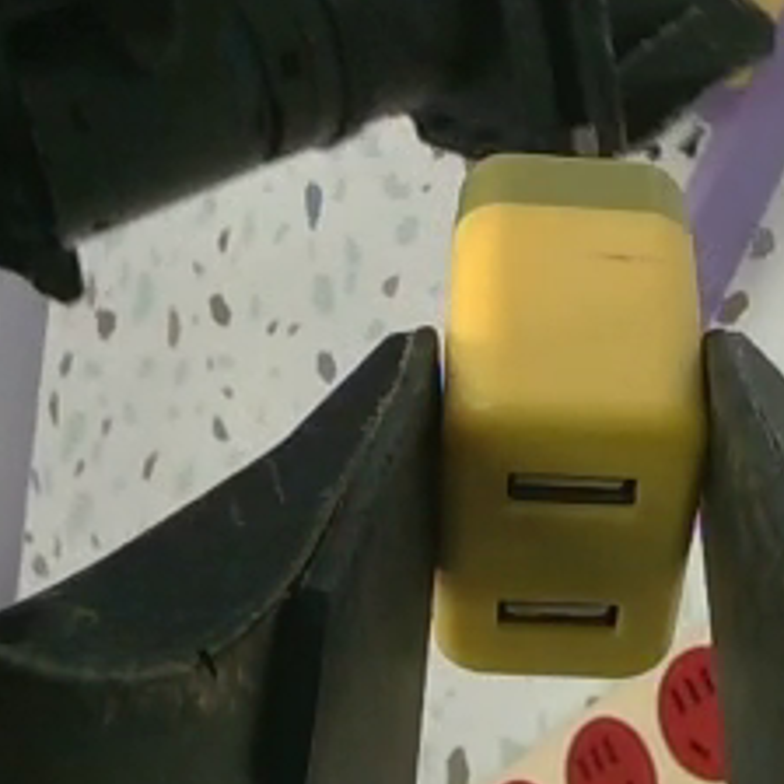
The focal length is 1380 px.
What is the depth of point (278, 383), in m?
0.614
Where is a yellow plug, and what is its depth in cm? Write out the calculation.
Pixel: (575, 334)
Edge pixels: (564, 672), (585, 158)
Apparent size = sqrt((585 - 564)**2 + (672 - 158)**2) = 514 px
Real size ~ 5.5 cm
Distance from the camera = focal length * real size / apparent size = 1380 * 5.5 / 514 = 14.8 cm
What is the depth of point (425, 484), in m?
0.134
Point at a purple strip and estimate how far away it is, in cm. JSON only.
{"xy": [754, 124], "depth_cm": 41.3}
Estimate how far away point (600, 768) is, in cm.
41.6
